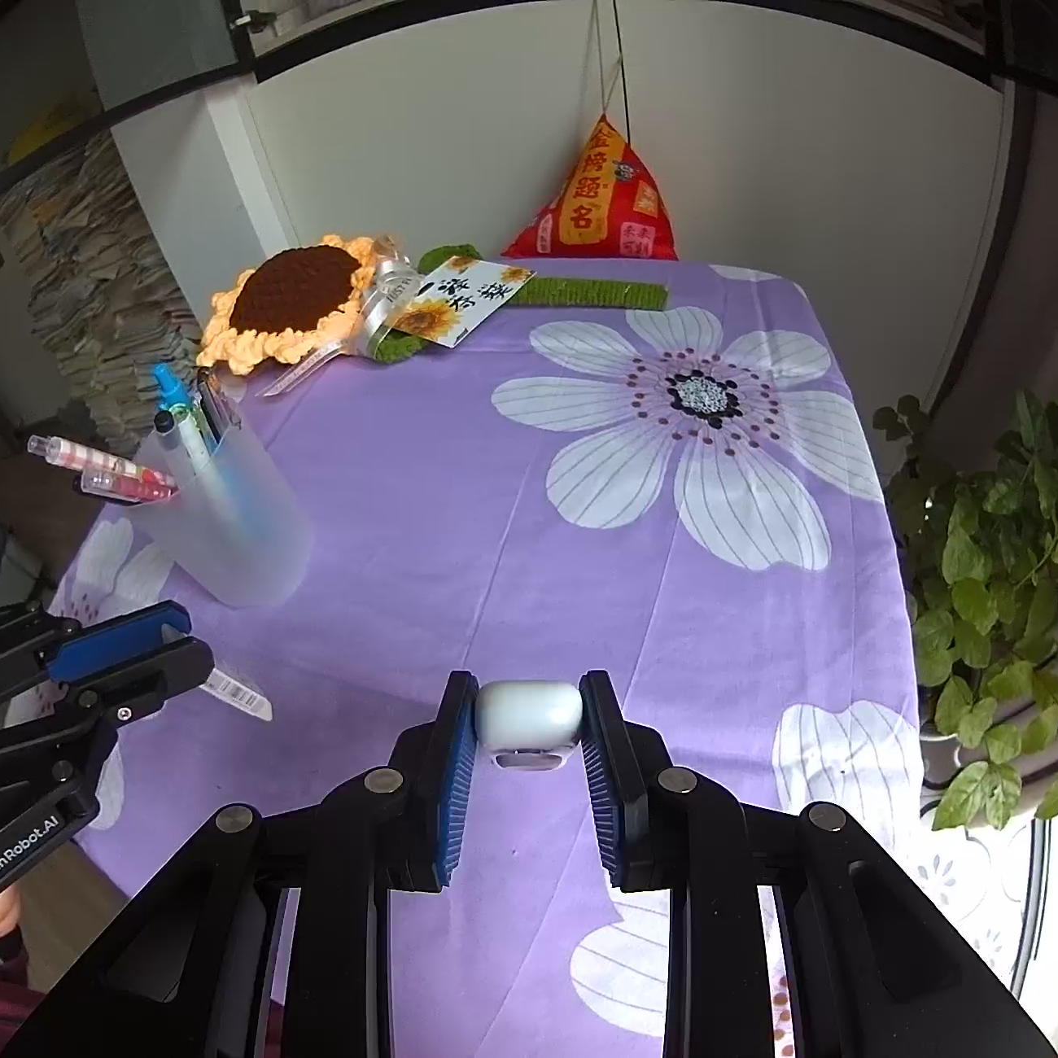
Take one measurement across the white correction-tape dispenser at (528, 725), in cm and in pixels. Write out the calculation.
Physical size ≈ 2.3 cm
Edges: (475, 725), (580, 725)
Size in pixels = 580 − 475 = 105 px
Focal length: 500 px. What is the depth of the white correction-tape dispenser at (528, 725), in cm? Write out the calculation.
Distance from the camera = focal length × physical size ÷ size in pixels = 500 × 2.3 ÷ 105 = 11.0 cm
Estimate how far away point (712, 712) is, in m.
0.189
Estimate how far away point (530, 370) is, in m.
0.329
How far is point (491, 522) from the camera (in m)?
0.259
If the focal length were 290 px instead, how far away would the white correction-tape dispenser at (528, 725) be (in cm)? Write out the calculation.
Distance from the camera = focal length × physical size ÷ size in pixels = 290 × 2.3 ÷ 105 = 6.4 cm
